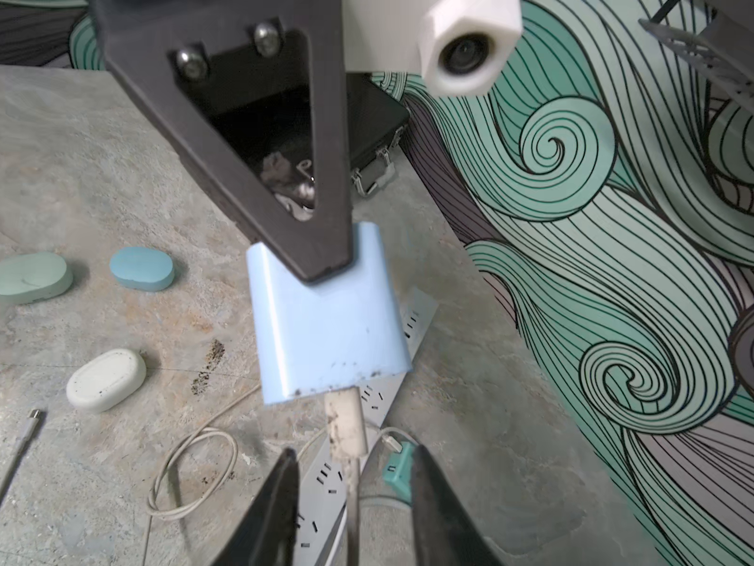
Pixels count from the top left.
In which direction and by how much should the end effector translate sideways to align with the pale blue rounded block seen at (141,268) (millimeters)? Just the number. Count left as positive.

232

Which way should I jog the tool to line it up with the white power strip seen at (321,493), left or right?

left

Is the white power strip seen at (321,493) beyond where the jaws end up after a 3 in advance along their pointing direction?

Yes

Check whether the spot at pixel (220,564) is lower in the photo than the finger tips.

Yes

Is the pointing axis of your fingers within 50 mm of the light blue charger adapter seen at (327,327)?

Yes

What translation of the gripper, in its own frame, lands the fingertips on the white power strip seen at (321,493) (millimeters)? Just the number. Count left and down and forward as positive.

[26, 210, 122]

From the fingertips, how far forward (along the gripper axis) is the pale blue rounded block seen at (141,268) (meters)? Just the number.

0.260

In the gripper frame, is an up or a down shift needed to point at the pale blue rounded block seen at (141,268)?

down

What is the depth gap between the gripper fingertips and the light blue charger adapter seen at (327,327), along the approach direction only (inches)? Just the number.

0.4

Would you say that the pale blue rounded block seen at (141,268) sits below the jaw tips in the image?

No

